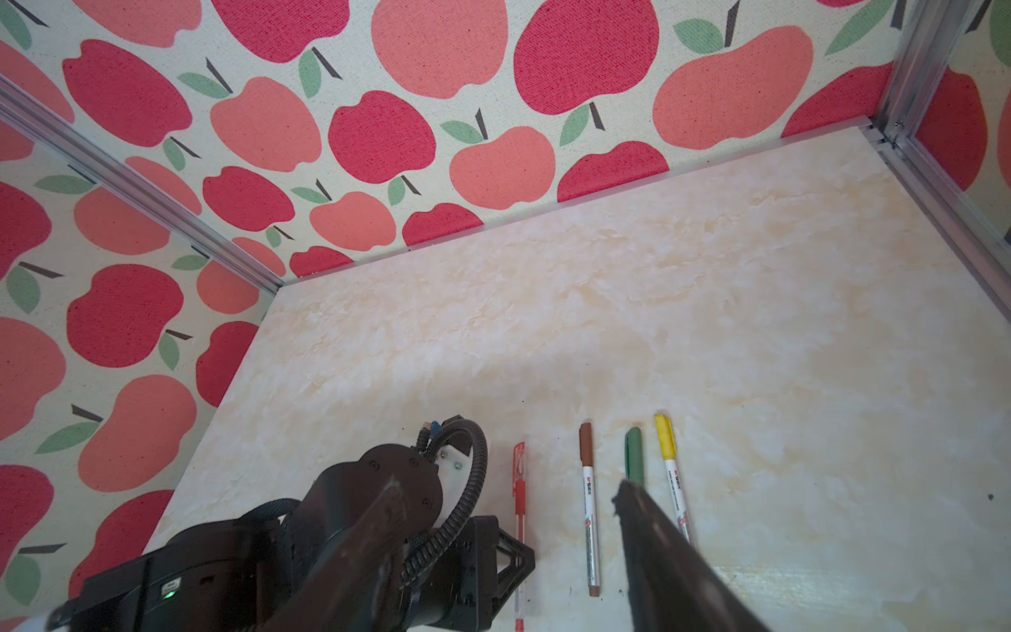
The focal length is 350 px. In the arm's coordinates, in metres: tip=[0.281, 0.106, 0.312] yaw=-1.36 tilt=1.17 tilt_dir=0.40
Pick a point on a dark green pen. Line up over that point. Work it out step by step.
Dark green pen: at (633, 437)
Going straight down, the gripper lands at: (644, 565)
Offset right in the image ≈ 0.014 m (measured parallel to the ground, though from here the point appears left of the landing spot)
Offset up in the image ≈ 0.099 m
Image right, in the arm's axes = (cos(yaw), sin(yaw)) = (cos(-1.36), sin(-1.36)) = (0.209, -0.978)
Image up, in the arm's axes = (-sin(yaw), cos(yaw)) = (0.978, 0.209)
Move = offset right · image right + offset up · image up = 0.014 · (0.209, -0.978) + 0.099 · (0.978, 0.209) = (0.100, 0.007) m
Target = tip + move = (0.281, 0.106) + (0.100, 0.007) = (0.381, 0.113) m
Distance to move = √(0.100² + 0.007²) = 0.100 m
Lined up already (within 0.02 m)? 0.100 ≥ 0.02, so no
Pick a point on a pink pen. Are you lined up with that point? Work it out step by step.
Pink pen: at (521, 446)
Going straight down, the gripper lands at: (644, 565)
Offset right in the image ≈ -0.113 m
Offset up in the image ≈ 0.110 m
Image right, in the arm's axes = (cos(yaw), sin(yaw)) = (cos(-1.36), sin(-1.36)) = (0.209, -0.978)
Image up, in the arm's axes = (-sin(yaw), cos(yaw)) = (0.978, 0.209)
Move = offset right · image right + offset up · image up = -0.113 · (0.209, -0.978) + 0.110 · (0.978, 0.209) = (0.084, 0.134) m
Target = tip + move = (0.281, 0.106) + (0.084, 0.134) = (0.365, 0.240) m
Distance to move = √(0.084² + 0.134²) = 0.158 m
Lined up (within 0.02 m)? 0.158 ≥ 0.02, so no
